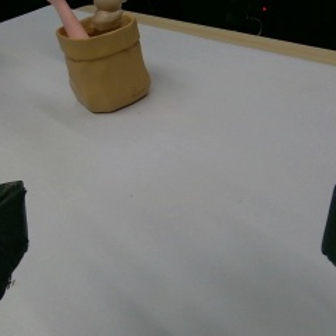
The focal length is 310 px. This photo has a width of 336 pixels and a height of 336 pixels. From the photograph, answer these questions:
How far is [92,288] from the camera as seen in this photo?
17.4cm

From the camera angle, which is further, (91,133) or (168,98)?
(168,98)

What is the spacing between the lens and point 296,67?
0.358 meters

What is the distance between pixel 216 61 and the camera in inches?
15.09

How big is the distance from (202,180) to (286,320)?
0.352ft

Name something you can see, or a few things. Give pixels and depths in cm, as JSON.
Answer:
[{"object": "small tan pouch-shaped holder", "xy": [105, 63], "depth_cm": 27.6}]

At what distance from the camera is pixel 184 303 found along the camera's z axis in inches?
6.59

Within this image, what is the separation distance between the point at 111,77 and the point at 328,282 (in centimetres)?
23.4

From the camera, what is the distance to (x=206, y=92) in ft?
1.080

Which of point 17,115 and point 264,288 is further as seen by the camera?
point 17,115

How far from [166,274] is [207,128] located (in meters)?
0.148

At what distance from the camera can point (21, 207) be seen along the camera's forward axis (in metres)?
0.081

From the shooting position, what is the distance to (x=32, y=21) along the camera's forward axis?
1.827ft

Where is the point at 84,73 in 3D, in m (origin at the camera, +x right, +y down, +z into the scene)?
(-0.078, -0.089, 0.280)

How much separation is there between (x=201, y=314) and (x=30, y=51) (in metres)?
0.451

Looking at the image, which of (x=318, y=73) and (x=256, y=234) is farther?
(x=318, y=73)

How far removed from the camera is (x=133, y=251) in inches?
7.55

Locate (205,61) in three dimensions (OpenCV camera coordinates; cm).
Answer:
(4.6, -13.4, 38.5)
